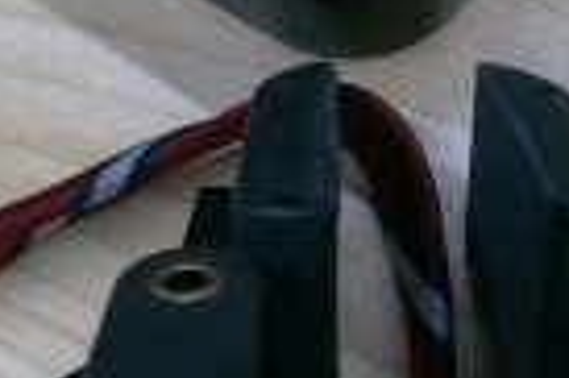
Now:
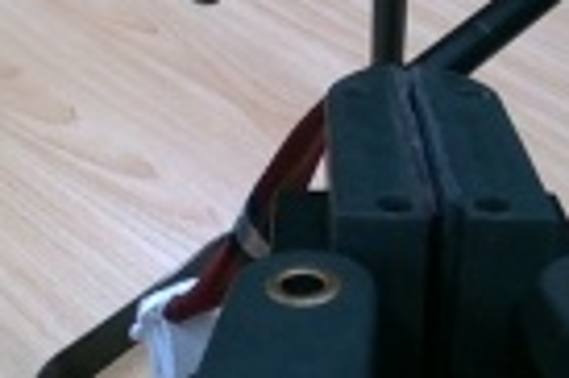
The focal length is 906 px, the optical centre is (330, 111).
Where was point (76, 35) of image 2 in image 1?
out of view
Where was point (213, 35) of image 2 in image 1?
out of view
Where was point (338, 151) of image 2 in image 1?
on the gripper
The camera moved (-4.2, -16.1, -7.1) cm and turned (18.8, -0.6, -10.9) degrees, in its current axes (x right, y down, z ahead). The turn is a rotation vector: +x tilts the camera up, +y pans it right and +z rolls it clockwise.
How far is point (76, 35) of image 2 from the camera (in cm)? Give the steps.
Same point in image 1: out of view, so can't triangulate
Depth by eye: about 42.8 cm
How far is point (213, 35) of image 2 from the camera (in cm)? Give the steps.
Same point in image 1: out of view, so can't triangulate
Depth by eye: about 42.9 cm
